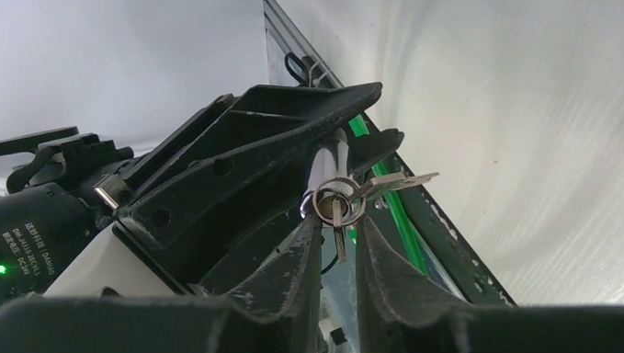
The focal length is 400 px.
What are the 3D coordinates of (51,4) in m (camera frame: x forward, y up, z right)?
(0.587, 0.244, -0.366)

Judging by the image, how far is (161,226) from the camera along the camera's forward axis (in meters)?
0.170

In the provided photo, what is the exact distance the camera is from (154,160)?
194 millimetres

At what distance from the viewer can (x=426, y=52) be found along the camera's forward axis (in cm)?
29.2

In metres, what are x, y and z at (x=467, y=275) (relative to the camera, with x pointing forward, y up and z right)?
(0.315, -0.081, 0.127)

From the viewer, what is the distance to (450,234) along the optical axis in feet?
1.059

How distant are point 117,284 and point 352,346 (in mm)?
641

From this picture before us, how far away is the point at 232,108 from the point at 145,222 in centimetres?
7.6

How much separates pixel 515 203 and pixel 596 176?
63 millimetres

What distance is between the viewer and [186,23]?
669mm

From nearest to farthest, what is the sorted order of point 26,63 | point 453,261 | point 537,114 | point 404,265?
1. point 404,265
2. point 537,114
3. point 453,261
4. point 26,63

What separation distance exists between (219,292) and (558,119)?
0.192m

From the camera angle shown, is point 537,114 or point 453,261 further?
point 453,261

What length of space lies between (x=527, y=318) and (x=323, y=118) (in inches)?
6.06

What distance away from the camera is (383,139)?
195 millimetres

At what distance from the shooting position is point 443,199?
0.324 meters

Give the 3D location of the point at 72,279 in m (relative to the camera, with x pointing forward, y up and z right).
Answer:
(0.172, -0.043, -0.099)

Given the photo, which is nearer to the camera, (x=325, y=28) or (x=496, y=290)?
(x=496, y=290)

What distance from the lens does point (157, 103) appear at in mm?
751

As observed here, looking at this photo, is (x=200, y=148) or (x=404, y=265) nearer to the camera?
(x=404, y=265)

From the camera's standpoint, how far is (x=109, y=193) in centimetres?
17.3

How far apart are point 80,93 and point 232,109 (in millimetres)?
599

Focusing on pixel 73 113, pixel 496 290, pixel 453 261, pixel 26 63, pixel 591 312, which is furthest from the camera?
pixel 73 113
